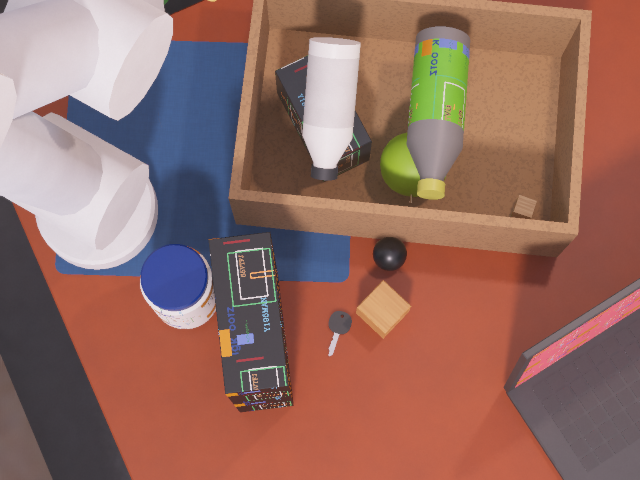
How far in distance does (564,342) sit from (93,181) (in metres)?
0.51

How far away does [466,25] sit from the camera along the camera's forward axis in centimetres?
142.2

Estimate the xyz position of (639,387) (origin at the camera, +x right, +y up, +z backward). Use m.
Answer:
(0.363, -0.168, -1.387)

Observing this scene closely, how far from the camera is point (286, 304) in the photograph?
1.42 m

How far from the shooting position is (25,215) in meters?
1.45

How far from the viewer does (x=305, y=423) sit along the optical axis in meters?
1.39

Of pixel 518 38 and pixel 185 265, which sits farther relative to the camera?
pixel 518 38

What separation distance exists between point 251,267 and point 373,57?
15.77 inches

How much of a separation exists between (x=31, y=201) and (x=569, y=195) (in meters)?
0.57

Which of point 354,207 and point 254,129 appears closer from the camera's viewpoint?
point 354,207

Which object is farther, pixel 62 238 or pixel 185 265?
pixel 62 238

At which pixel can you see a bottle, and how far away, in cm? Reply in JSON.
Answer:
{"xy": [437, 105], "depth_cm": 132.9}

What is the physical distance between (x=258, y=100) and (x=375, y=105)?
143mm

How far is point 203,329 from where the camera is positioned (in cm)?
141.5

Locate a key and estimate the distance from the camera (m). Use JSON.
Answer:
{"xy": [338, 327], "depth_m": 1.412}

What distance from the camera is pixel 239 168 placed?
52.45 inches

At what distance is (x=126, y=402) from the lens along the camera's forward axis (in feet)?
4.58

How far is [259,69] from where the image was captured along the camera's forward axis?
141.2 cm

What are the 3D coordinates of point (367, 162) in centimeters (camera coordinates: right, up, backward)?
(5.7, 9.2, -145.5)
